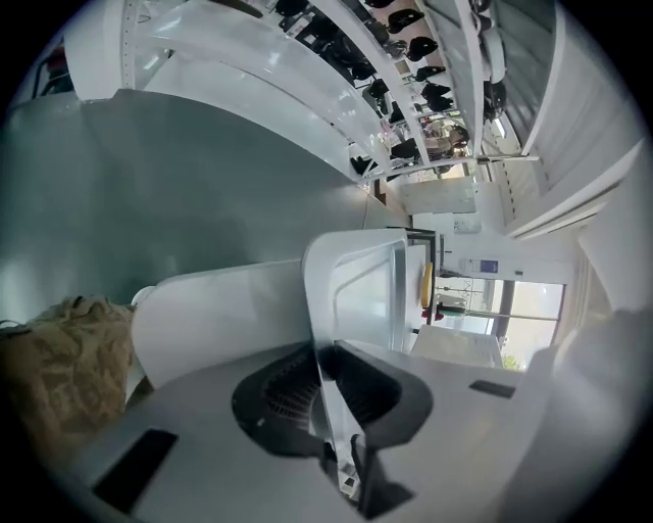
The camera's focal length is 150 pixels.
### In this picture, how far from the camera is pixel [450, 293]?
3.24 m

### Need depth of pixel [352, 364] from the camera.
0.08 m

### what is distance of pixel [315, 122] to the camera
1.30 m

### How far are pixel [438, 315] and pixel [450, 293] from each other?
0.63 m

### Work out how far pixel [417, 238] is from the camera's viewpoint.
1.37 m

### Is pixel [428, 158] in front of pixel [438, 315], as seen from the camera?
yes

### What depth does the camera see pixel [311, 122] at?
1.25 m

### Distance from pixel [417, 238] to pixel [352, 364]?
1.60 m

